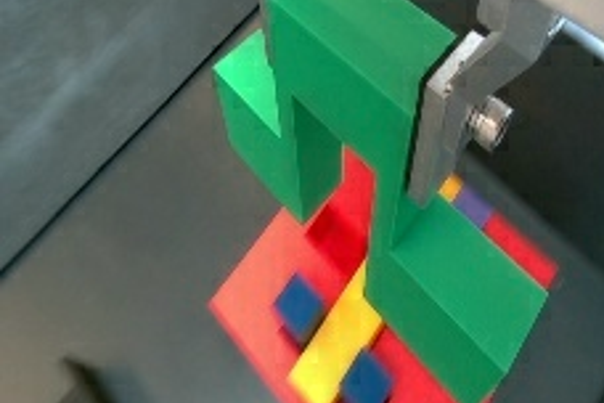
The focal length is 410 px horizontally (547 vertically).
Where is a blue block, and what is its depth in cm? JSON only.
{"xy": [366, 388], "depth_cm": 30.1}
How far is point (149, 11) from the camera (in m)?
0.52
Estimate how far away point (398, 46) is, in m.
0.13
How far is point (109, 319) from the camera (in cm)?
44.2
